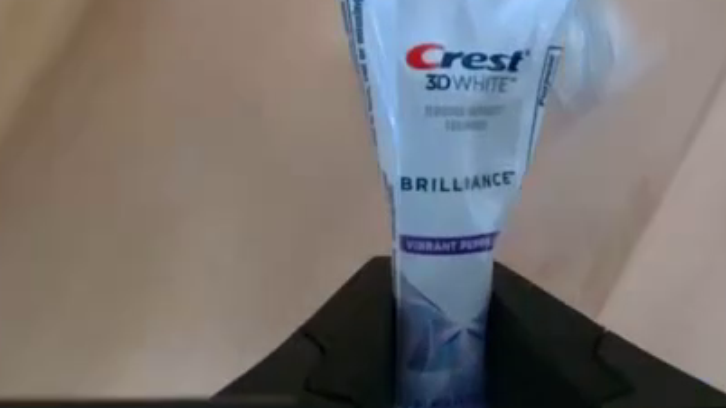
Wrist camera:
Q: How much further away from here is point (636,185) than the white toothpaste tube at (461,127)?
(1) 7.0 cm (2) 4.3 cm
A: 1
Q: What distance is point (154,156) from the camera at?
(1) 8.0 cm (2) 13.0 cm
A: 2
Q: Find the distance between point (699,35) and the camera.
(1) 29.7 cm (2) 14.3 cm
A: 2
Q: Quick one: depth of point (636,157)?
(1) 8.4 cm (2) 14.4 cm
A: 2
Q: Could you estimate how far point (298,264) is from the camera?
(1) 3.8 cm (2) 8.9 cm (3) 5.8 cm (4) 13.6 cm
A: 4
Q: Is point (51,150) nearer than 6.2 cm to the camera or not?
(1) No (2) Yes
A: 1
